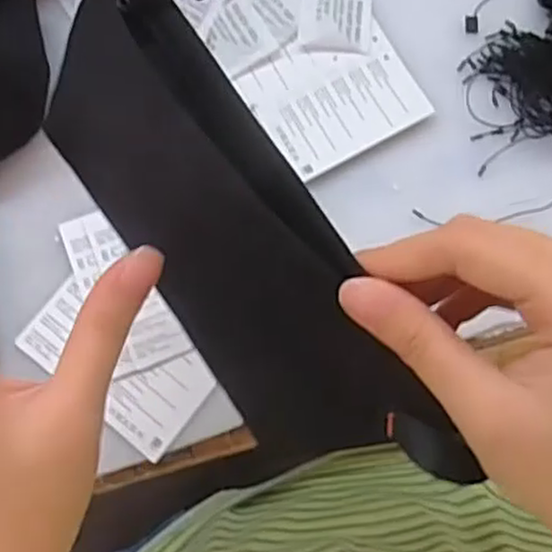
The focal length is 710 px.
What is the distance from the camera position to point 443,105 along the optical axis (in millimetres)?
408

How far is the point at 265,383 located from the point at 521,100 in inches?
9.83

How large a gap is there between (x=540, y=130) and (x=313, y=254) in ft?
0.781

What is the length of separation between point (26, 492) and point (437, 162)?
11.06 inches

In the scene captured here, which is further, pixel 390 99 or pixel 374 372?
pixel 390 99

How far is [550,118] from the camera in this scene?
403 mm

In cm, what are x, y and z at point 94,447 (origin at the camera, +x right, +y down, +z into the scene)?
(-5.8, 5.5, 22.9)

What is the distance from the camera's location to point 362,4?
409 mm

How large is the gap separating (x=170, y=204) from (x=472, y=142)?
227 mm

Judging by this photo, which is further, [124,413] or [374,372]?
[124,413]

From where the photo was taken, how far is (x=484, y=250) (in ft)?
0.687

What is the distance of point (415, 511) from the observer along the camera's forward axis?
399mm

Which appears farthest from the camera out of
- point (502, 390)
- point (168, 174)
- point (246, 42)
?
point (246, 42)

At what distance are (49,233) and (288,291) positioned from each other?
0.202 meters

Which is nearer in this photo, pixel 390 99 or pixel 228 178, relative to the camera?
pixel 228 178

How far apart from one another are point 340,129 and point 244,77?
0.063 m

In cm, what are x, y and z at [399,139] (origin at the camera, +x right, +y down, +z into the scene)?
(7.1, -7.8, 40.3)

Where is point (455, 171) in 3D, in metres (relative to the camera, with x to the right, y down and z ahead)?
(0.102, -0.059, 0.403)

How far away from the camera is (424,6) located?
0.414m

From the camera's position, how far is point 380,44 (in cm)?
40.9

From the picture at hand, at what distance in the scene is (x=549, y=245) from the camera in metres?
0.210

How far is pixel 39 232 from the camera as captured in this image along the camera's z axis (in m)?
0.384

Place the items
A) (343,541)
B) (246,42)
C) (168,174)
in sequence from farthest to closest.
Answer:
1. (246,42)
2. (343,541)
3. (168,174)
